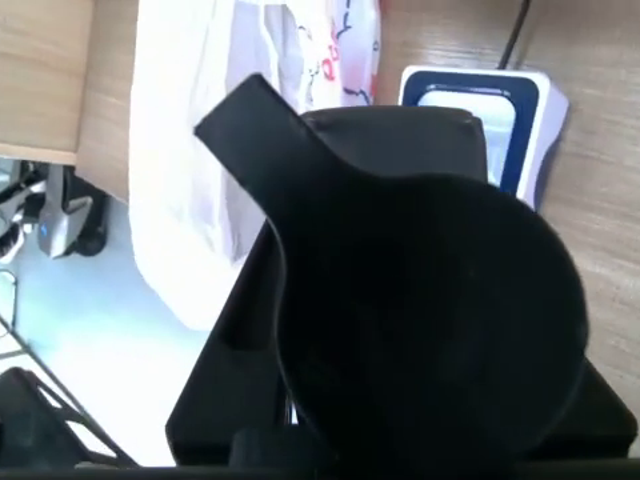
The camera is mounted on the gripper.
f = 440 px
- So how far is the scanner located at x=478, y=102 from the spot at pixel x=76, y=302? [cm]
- I'd say 226cm.
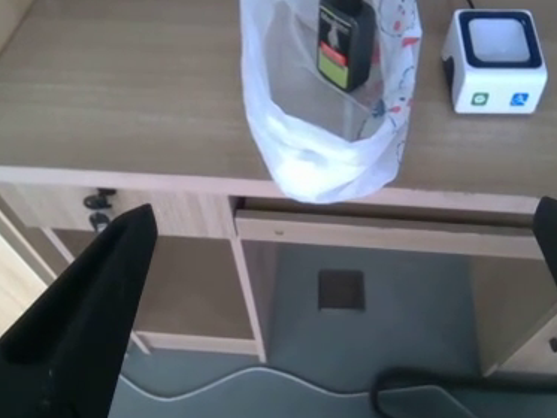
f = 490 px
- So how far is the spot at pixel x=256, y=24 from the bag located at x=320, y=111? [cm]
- I'd say 12cm.
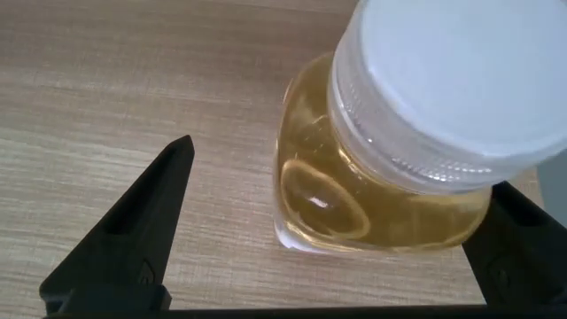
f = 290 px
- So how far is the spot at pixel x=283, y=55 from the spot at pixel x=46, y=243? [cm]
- I'd say 21cm.
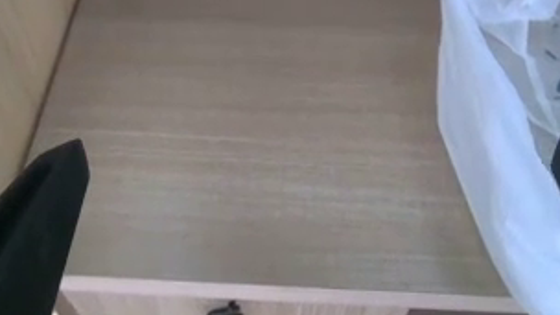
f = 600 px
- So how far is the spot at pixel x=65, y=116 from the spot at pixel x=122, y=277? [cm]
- I'd say 15cm.
